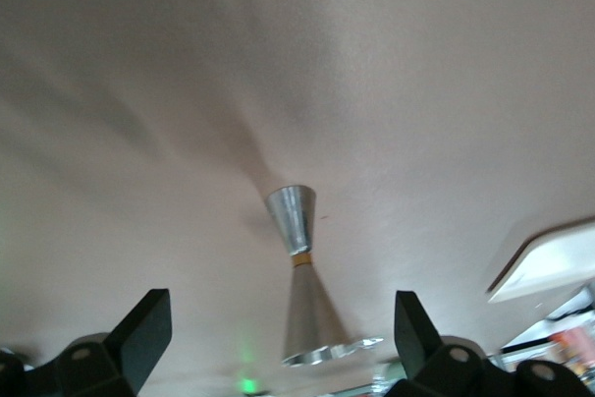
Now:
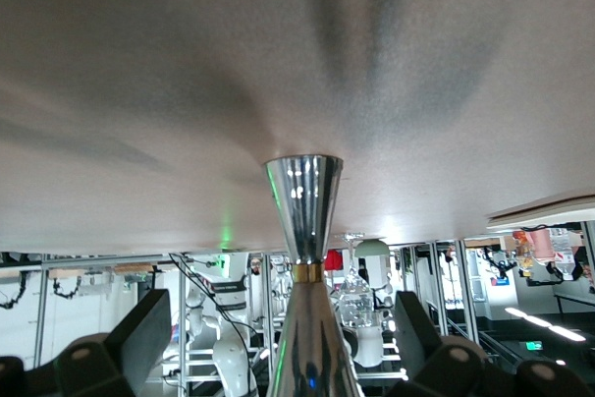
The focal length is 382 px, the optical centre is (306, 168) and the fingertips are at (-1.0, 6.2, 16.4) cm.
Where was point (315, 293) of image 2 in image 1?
[311, 273]
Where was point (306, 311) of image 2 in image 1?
[307, 296]
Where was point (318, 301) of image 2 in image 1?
[314, 279]
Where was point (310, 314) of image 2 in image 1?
[310, 297]
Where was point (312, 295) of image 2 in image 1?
[309, 275]
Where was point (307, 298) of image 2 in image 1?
[306, 280]
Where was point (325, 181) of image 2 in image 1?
[306, 202]
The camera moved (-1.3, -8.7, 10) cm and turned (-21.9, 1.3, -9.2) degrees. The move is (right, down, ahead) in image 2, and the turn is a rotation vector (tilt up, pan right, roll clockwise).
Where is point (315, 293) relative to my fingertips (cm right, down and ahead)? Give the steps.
Match in image 1: (311, 273)
Lens distortion: small
With the camera's turn undone = (311, 273) rotated by (21.9, -1.3, 9.2) degrees = (297, 124)
Shift in y = 124 − 293 = -169 px
Pixels from centre = 124 − 168 = -44 px
Depth = (focal length × move down − pixels from centre × move ahead) ÷ shift = (382 × (-8.7) − (-44) × 10) ÷ (-169) = (-3323.4 − (-440)) ÷ (-169) = -2883.4 ÷ (-169) = 17.1 cm
Right of the camera = (x − centre x) × depth ÷ focal length = (315 − 306) × 17.1 ÷ 382 = 0.4 cm
Down from the camera = (y − centre y) × depth ÷ focal length = (293 − 168) × 17.1 ÷ 382 = 5.6 cm
From the fingertips = (right, down, depth) − fingertips = (0.4, 5.6, 17.1) − (-1.0, 6.2, 16.4) = (1.4, -0.6, 0.7) cm
Between the fingers? maybe
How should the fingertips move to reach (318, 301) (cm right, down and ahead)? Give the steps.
Match in image 1: (314, 279)
Lens distortion: small
With the camera's turn undone = (314, 279) rotated by (21.9, -1.3, 9.2) degrees = (299, 130)
Shift in y = 130 − 301 = -171 px
Pixels from centre = 130 − 168 = -38 px
Depth = (focal length × move down − pixels from centre × move ahead) ÷ shift = (382 × (-8.7) − (-38) × 10) ÷ (-171) = (-3323.4 − (-380)) ÷ (-171) = -2943.4 ÷ (-171) = 17.2 cm
Right of the camera = (x − centre x) × depth ÷ focal length = (318 − 306) × 17.2 ÷ 382 = 0.5 cm
Down from the camera = (y − centre y) × depth ÷ focal length = (301 − 168) × 17.2 ÷ 382 = 6.0 cm
From the fingertips = (right, down, depth) − fingertips = (0.5, 6.0, 17.2) − (-1.0, 6.2, 16.4) = (1.5, -0.2, 0.8) cm
Between the fingers? maybe
